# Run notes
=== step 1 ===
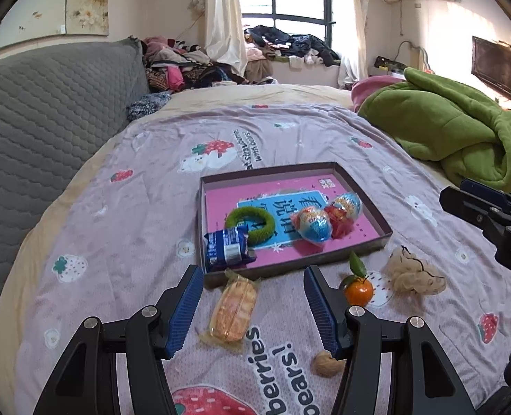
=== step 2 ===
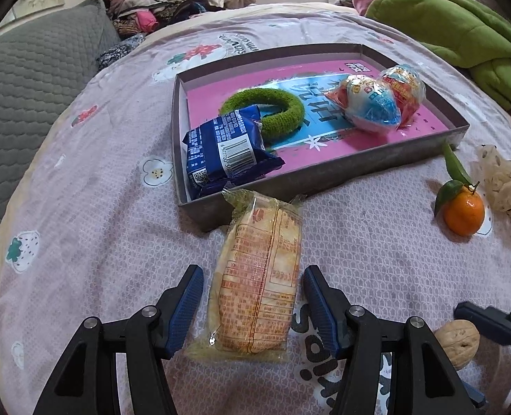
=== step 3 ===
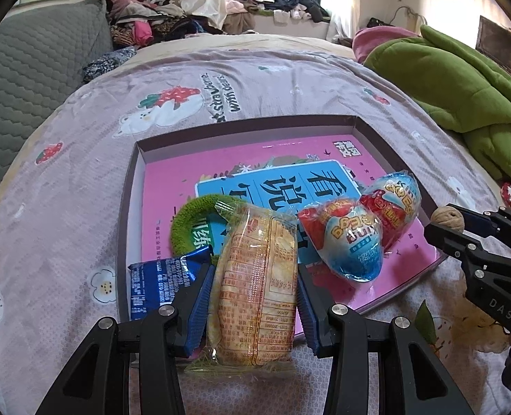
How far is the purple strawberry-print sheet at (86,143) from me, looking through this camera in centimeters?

26.0

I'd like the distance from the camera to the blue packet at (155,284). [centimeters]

11.8

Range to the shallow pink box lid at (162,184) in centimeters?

21.1

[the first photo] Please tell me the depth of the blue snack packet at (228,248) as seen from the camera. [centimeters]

28.5

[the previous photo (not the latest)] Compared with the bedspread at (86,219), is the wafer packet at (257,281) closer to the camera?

yes

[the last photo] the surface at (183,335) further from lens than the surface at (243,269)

no

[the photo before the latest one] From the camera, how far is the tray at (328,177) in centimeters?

13.7

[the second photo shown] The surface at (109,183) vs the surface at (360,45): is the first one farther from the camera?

no

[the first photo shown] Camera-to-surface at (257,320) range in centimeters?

23.6

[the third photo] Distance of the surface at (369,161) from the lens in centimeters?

24.8

